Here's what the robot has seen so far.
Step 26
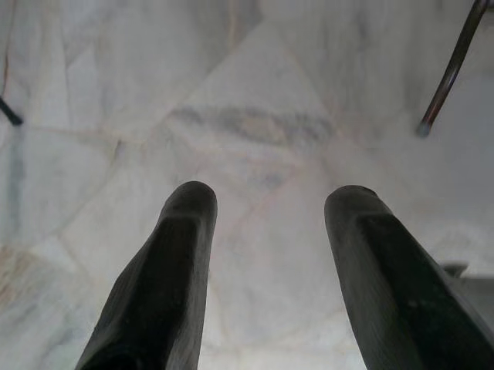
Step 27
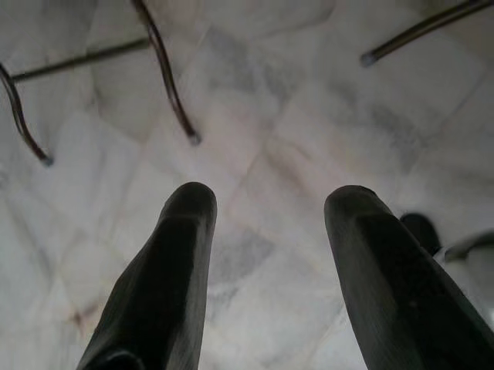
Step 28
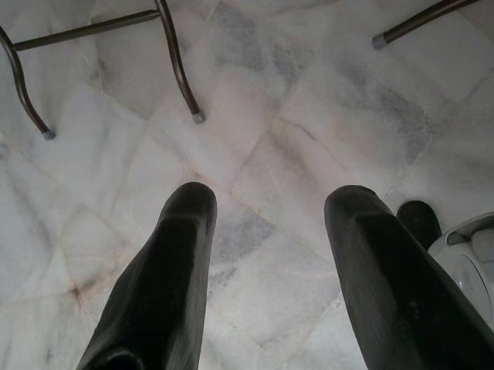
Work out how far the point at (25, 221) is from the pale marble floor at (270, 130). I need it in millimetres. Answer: roughly 757 mm
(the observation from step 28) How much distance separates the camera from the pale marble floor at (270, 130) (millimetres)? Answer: It's 669 mm away.
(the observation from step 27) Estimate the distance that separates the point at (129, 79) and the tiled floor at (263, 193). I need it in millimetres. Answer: Somewhere around 463 mm.
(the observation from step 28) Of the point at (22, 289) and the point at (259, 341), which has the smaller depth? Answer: It looks like the point at (259, 341) is nearer.
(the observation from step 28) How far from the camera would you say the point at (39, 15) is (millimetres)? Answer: It's roughly 891 mm from the lens.
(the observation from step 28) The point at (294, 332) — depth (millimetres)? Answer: Looks like 648 mm.
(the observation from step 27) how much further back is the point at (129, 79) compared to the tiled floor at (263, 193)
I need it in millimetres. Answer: That's about 132 mm.
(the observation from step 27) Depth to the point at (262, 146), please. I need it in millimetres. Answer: The depth is 682 mm.
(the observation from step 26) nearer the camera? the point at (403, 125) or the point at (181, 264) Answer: Closer: the point at (181, 264)
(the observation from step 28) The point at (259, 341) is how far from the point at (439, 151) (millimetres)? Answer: That's roughly 526 mm.
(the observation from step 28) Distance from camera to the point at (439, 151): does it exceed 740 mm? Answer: No
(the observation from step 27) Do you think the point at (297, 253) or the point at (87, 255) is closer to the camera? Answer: The point at (297, 253) is the nearer one.
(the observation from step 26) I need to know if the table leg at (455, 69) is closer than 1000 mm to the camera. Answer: Yes
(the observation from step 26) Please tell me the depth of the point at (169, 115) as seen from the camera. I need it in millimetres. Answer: Somewhere near 756 mm.
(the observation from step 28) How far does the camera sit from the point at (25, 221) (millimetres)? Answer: Depth: 902 mm.
